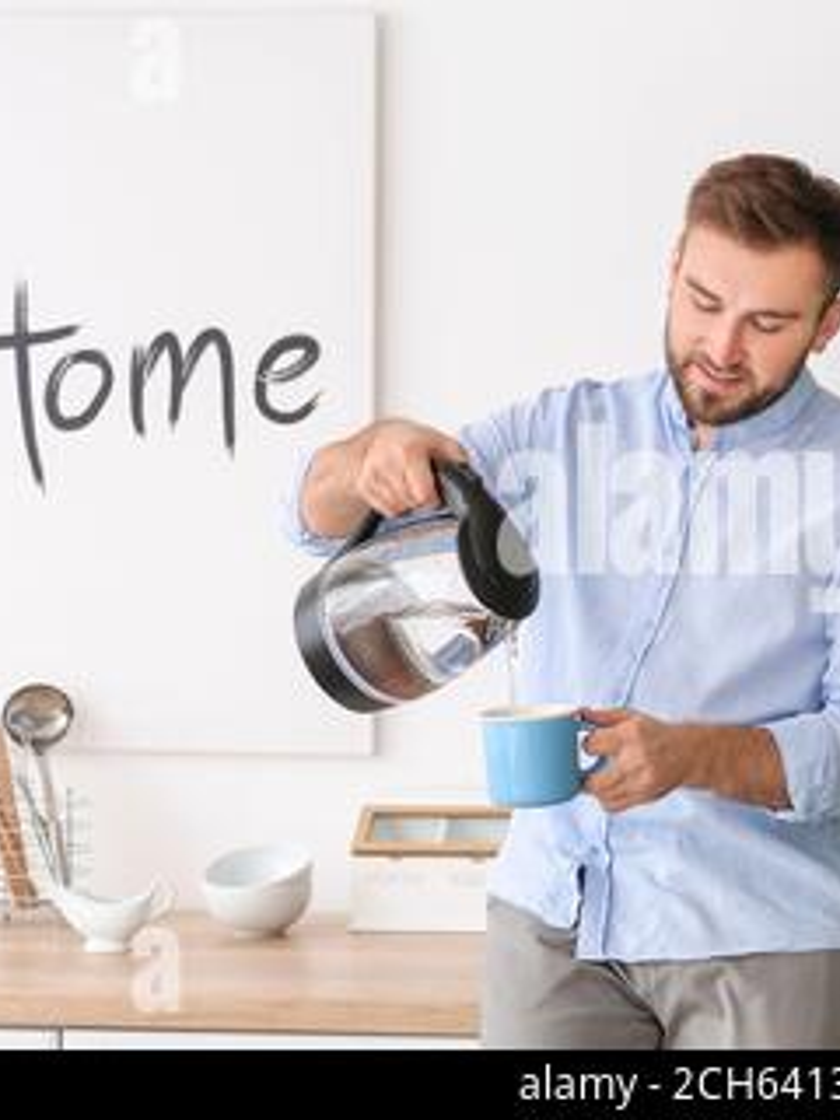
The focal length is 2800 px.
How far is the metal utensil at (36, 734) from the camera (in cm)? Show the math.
Endpoints: (56, 686), (52, 881)
True size ≈ 22.7 cm
Size in the image = √((56 - 52)² + (881 - 686)²) = 195 px
Distance = focal length × true size / size in the image = 2800 × 22.7 / 195 = 325.9 cm
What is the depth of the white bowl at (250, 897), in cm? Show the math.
Endpoints: (201, 891), (312, 891)
True size ≈ 12.4 cm
Size in the image = 312 - 201 = 111 px
Distance = focal length × true size / size in the image = 2800 × 12.4 / 111 = 312.8 cm
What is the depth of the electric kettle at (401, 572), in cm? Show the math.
Endpoints: (314, 681), (512, 520)
True size ≈ 22.9 cm
Size in the image = √((512 - 314)² + (681 - 520)²) = 255 px
Distance = focal length × true size / size in the image = 2800 × 22.9 / 255 = 251.5 cm
